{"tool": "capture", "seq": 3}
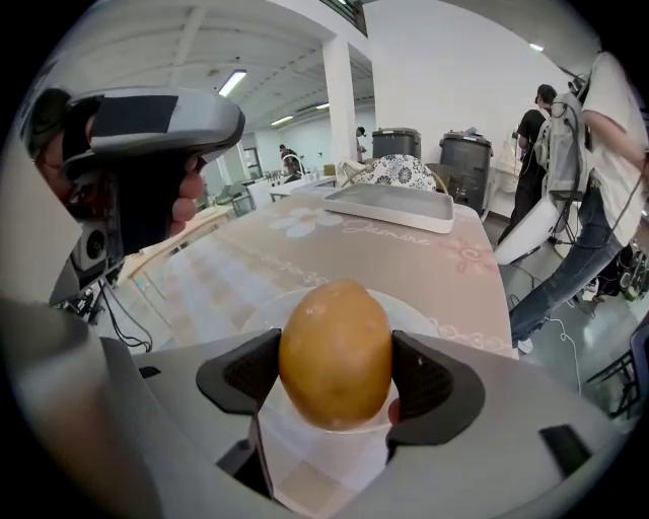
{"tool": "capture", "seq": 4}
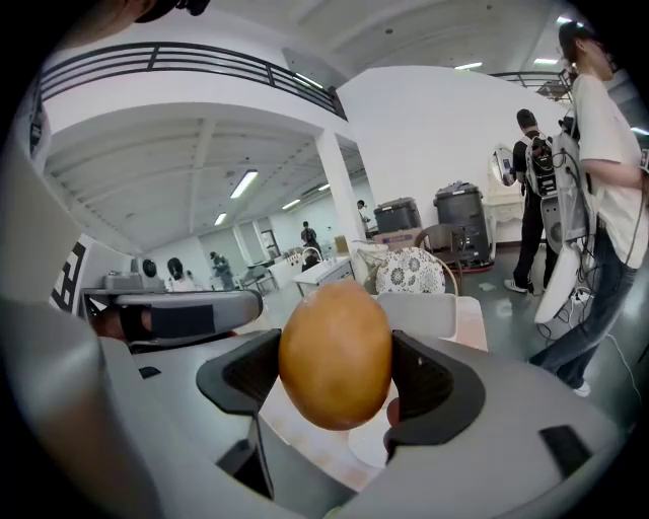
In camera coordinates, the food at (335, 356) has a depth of 65 mm.
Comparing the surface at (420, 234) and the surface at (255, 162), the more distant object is the surface at (255, 162).
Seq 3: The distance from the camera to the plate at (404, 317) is 123 mm.
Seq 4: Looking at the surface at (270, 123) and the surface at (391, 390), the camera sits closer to the surface at (391, 390).
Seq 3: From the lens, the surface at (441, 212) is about 303 mm away.
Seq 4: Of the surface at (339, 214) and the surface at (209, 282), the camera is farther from the surface at (209, 282).
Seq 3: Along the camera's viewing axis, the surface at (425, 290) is 158 mm out.
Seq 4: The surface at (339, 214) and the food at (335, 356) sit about 2139 mm from each other.
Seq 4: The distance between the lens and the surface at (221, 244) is 4636 mm.
